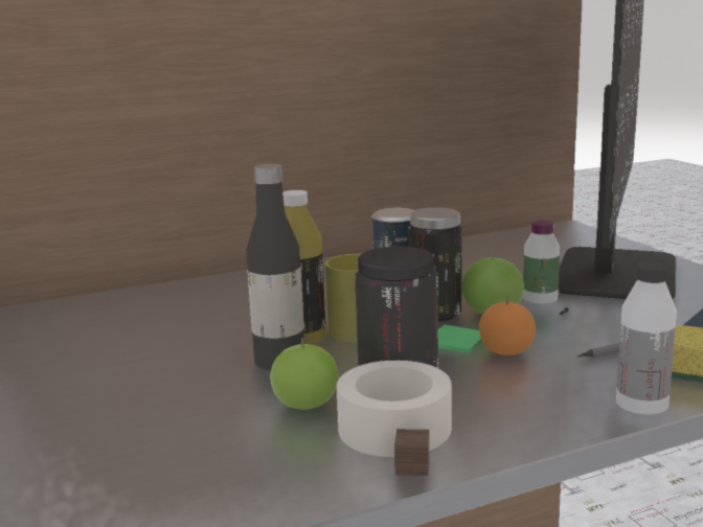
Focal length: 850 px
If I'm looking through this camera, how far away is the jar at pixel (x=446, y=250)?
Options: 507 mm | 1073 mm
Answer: 1073 mm
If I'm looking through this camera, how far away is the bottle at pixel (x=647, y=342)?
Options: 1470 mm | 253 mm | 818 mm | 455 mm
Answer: 818 mm
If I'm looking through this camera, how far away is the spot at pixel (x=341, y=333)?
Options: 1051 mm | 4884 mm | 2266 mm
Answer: 1051 mm
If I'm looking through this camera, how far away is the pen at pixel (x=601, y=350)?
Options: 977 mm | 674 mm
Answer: 977 mm
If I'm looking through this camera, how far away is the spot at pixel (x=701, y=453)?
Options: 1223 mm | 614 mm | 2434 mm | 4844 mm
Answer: 2434 mm
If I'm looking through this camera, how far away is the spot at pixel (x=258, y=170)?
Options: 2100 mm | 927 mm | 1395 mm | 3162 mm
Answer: 927 mm
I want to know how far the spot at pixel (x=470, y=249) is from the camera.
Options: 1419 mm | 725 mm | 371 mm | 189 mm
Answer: 1419 mm
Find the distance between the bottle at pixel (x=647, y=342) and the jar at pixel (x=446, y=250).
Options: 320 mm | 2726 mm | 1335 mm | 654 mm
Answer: 320 mm
